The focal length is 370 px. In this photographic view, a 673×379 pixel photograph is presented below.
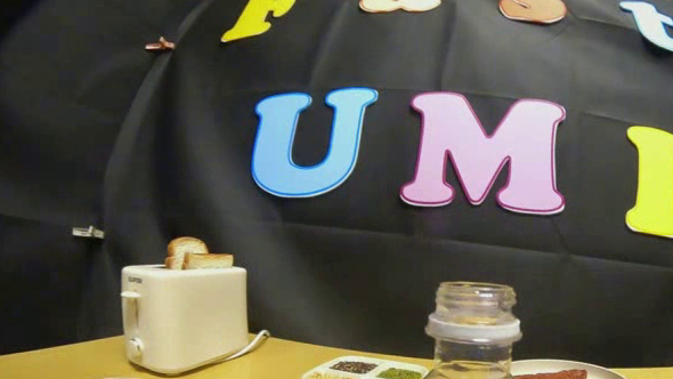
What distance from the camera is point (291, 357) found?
0.54m

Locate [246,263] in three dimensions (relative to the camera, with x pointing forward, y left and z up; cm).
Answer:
(86.0, 21.8, -18.3)

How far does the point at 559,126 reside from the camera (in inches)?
27.40

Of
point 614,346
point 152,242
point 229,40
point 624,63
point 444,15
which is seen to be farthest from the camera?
point 229,40

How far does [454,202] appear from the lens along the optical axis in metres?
0.72

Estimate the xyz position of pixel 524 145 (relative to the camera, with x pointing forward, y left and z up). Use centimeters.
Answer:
(70.7, -37.6, 12.0)

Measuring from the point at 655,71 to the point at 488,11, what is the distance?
1.534ft

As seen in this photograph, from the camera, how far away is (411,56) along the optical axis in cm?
87.1

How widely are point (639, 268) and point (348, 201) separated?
63.7cm

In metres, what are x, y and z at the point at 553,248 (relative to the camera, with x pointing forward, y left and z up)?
(0.627, -0.417, -0.120)

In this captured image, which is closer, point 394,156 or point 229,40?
point 394,156

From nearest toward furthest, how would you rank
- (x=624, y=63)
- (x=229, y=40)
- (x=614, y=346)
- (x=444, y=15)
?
(x=614, y=346) → (x=624, y=63) → (x=444, y=15) → (x=229, y=40)

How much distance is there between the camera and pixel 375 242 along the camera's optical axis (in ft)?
2.48

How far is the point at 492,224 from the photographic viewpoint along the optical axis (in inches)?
26.91

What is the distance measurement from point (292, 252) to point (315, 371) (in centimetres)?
41.8

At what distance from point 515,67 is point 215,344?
2.886ft

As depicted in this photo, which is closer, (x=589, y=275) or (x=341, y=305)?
(x=589, y=275)

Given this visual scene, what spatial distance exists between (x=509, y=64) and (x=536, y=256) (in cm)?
52.3

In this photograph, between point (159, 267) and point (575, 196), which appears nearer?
point (159, 267)

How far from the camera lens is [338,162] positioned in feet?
2.76

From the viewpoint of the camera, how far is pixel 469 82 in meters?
0.80

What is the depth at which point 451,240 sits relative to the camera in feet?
2.31

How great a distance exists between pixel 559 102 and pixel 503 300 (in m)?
0.79
